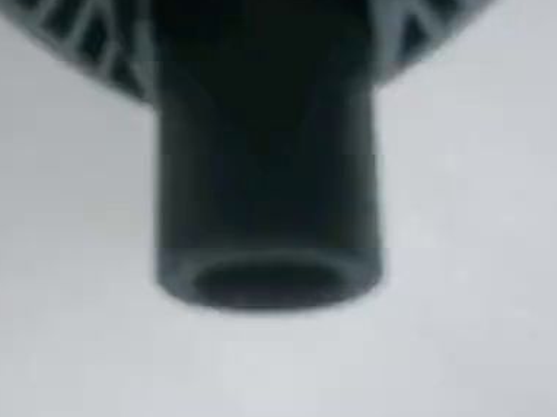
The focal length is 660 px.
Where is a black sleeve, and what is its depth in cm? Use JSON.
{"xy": [267, 143], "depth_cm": 7.7}
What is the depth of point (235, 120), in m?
0.079
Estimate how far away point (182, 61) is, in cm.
8.4
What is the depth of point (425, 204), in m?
0.191
